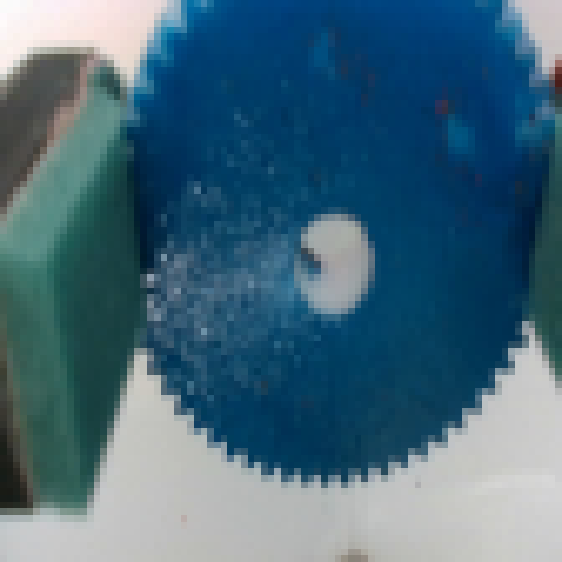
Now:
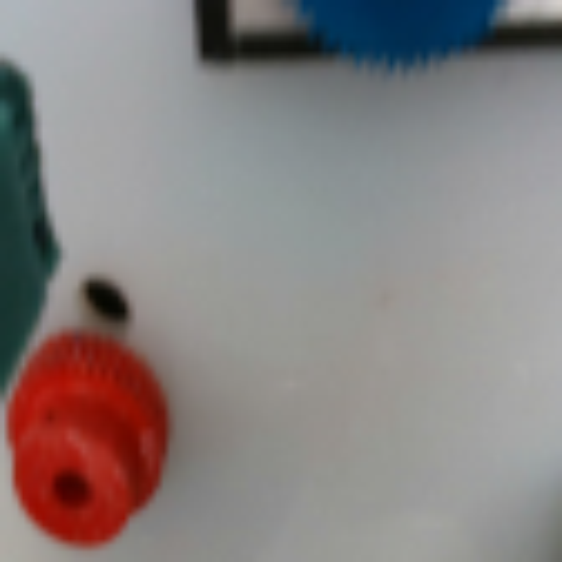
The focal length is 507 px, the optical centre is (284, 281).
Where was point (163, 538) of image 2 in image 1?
out of view
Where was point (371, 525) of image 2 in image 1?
out of view
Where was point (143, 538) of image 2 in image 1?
out of view
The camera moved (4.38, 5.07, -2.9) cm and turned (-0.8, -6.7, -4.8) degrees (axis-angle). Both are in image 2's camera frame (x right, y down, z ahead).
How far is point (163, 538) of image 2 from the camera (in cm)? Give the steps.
Same point in image 1: out of view, so can't triangulate
Depth by eye ≈ 36.8 cm
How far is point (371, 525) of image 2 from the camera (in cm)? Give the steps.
Same point in image 1: out of view, so can't triangulate
Depth by eye ≈ 35.6 cm
